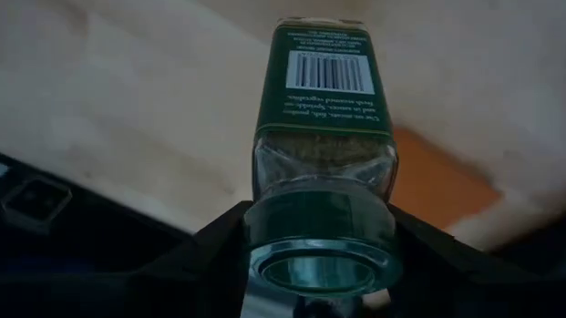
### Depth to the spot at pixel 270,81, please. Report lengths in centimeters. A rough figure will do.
10 cm

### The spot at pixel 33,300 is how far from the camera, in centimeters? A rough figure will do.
4 cm

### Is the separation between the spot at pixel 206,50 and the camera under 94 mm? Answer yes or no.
no

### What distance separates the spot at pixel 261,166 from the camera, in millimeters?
85 mm

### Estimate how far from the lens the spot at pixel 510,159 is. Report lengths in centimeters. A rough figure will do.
23 cm

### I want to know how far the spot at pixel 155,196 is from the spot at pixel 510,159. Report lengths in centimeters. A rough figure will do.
34 cm

